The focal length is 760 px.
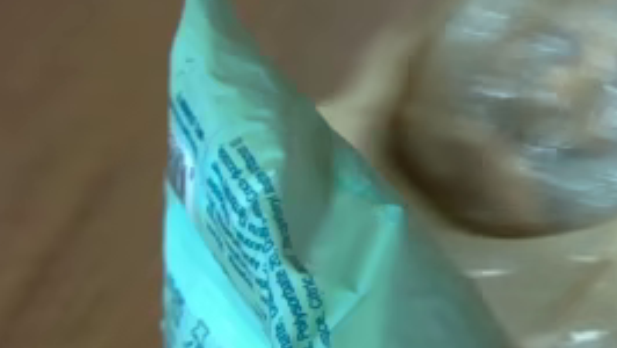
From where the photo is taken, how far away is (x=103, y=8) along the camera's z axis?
296mm

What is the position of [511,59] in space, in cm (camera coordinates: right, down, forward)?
(5.8, -3.3, 21.0)

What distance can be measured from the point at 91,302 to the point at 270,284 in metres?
0.224

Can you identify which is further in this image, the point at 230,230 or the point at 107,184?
the point at 107,184

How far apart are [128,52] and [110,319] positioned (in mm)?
100

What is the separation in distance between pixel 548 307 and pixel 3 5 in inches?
9.67

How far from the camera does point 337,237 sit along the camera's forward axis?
8.9 centimetres

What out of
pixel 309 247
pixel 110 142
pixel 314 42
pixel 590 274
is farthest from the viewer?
pixel 110 142

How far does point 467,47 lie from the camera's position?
0.217 metres

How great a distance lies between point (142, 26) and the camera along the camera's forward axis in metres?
0.287

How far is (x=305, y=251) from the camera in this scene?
0.088m

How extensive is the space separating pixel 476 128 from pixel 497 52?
0.076ft

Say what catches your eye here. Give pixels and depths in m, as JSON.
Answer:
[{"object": "mint-green packet", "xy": [288, 316], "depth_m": 0.086}]

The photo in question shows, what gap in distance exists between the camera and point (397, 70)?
0.762ft

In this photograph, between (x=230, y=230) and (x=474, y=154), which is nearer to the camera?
(x=230, y=230)

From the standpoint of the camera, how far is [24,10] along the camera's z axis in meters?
0.314

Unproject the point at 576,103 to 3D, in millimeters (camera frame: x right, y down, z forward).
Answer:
(74, -19, 200)

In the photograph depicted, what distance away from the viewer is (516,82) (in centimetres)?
20.8
